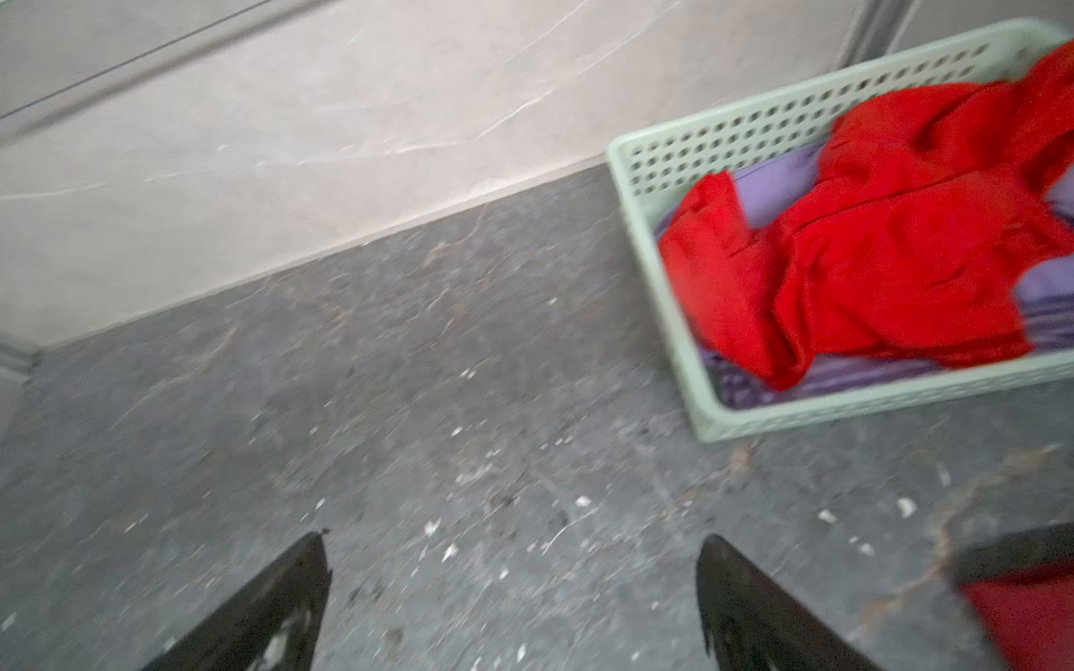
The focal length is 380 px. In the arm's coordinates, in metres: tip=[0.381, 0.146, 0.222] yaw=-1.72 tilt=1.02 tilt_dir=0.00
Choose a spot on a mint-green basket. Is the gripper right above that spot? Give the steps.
Mint-green basket: pixel (726, 130)
Going straight down, the gripper lands at: (582, 565)
Offset right in the image ≈ 0.166 m
Offset up in the image ≈ 0.316 m
Image right, in the arm's axes = (cos(yaw), sin(yaw)) = (cos(-1.72), sin(-1.72)) = (-0.149, -0.989)
Image up, in the arm's axes = (-sin(yaw), cos(yaw)) = (0.989, -0.149)
Move = offset right * image right + offset up * image up = 0.166 * (-0.149, -0.989) + 0.316 * (0.989, -0.149) = (0.288, -0.211) m
Target = tip + move = (0.381, 0.146) + (0.288, -0.211) = (0.669, -0.065) m
Length of the move = sqrt(0.288^2 + (-0.211)^2) = 0.357 m
Lined up (within 0.02 m)? 0.357 >= 0.02, so no
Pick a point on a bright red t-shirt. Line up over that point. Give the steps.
Bright red t-shirt: pixel (901, 249)
Going straight down, the gripper lands at: (582, 565)
Offset right in the image ≈ 0.235 m
Offset up in the image ≈ 0.169 m
Image right, in the arm's axes = (cos(yaw), sin(yaw)) = (cos(-1.72), sin(-1.72)) = (-0.149, -0.989)
Image up, in the arm's axes = (-sin(yaw), cos(yaw)) = (0.989, -0.149)
Move = offset right * image right + offset up * image up = 0.235 * (-0.149, -0.989) + 0.169 * (0.989, -0.149) = (0.132, -0.258) m
Target = tip + move = (0.381, 0.146) + (0.132, -0.258) = (0.513, -0.112) m
Length of the move = sqrt(0.132^2 + (-0.258)^2) = 0.290 m
Lined up before the move (within 0.02 m)? 0.290 >= 0.02, so no
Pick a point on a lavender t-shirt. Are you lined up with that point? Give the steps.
Lavender t-shirt: pixel (779, 180)
Going straight down, the gripper lands at: (582, 565)
Offset right in the image ≈ 0.207 m
Offset up in the image ≈ 0.279 m
Image right, in the arm's axes = (cos(yaw), sin(yaw)) = (cos(-1.72), sin(-1.72)) = (-0.149, -0.989)
Image up, in the arm's axes = (-sin(yaw), cos(yaw)) = (0.989, -0.149)
Move = offset right * image right + offset up * image up = 0.207 * (-0.149, -0.989) + 0.279 * (0.989, -0.149) = (0.245, -0.246) m
Target = tip + move = (0.381, 0.146) + (0.245, -0.246) = (0.626, -0.100) m
Length of the move = sqrt(0.245^2 + (-0.246)^2) = 0.347 m
Lined up (within 0.02 m)? 0.347 >= 0.02, so no
